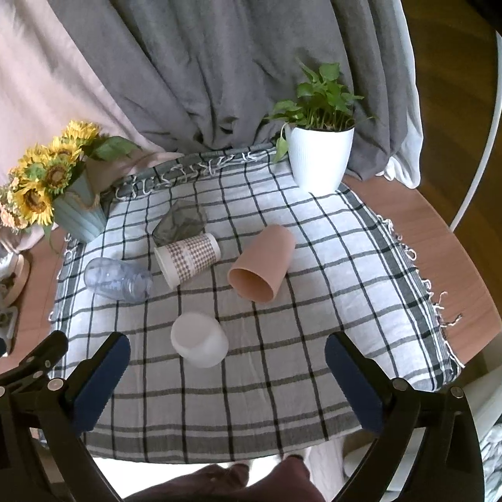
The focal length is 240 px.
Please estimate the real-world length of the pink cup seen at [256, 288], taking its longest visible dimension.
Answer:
0.123 metres
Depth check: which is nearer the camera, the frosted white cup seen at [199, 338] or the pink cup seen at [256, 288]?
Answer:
The frosted white cup
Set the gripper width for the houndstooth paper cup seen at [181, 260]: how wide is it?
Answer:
0.059 metres
